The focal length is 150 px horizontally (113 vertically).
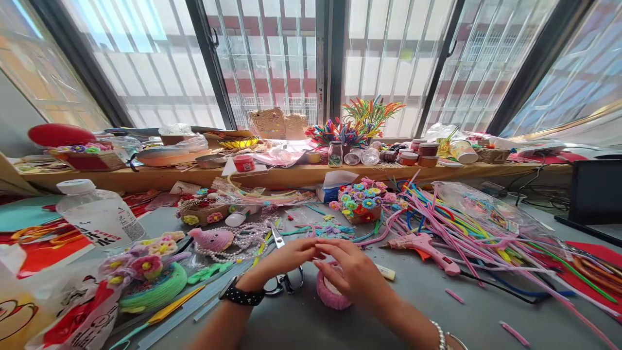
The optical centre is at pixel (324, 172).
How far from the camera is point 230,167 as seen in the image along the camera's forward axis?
52.7 cm

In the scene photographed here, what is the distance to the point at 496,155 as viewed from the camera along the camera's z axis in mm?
637

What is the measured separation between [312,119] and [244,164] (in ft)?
2.546

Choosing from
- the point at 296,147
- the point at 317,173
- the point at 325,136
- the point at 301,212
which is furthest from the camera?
the point at 296,147

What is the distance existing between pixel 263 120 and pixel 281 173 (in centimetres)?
75.6

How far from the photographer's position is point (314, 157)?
63.8 centimetres

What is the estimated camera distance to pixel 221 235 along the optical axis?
0.340 meters

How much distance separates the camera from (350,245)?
0.246 meters

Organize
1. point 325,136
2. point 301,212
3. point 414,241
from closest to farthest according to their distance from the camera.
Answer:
point 414,241, point 301,212, point 325,136

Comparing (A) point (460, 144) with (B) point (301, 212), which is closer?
(B) point (301, 212)

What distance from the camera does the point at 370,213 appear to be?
444 millimetres

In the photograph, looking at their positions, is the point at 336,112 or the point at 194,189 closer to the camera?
the point at 194,189

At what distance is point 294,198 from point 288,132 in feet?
2.504

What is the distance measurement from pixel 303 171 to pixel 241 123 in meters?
0.938

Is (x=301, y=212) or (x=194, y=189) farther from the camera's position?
(x=194, y=189)

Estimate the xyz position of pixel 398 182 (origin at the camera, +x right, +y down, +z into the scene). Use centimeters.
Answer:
(27.5, 4.8, 57.0)

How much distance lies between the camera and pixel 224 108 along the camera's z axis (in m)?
1.008

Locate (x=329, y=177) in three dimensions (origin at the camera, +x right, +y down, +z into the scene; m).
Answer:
(0.016, 0.025, 0.539)

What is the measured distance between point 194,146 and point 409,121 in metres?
1.338

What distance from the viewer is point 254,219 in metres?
0.469

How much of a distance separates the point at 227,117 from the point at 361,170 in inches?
41.11

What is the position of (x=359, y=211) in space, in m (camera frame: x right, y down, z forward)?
(0.096, 0.141, 0.424)

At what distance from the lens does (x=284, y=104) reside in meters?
1.064
